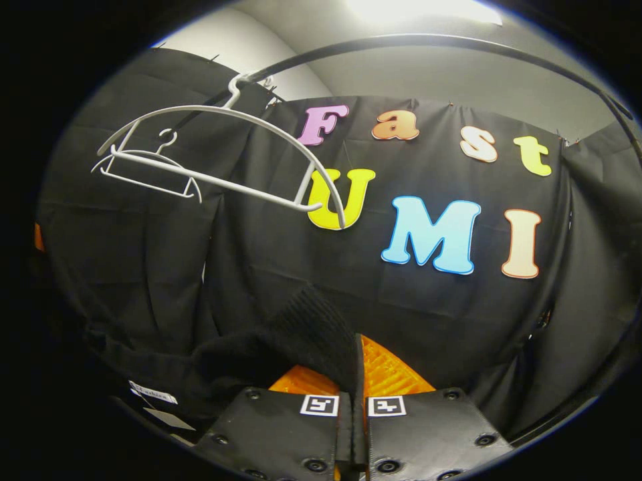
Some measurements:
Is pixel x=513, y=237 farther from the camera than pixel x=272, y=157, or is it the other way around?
Pixel x=272, y=157.
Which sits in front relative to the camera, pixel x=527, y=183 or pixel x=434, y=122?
Pixel x=527, y=183.
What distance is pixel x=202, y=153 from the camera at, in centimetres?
About 93.8 centimetres.
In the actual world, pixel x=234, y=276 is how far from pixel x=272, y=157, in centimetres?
About 73.3 centimetres.
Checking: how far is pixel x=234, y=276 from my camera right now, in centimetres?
About 90.4 centimetres.
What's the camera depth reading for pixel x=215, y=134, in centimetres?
About 96.8 centimetres.
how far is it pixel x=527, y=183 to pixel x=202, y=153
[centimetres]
About 155.2 centimetres.
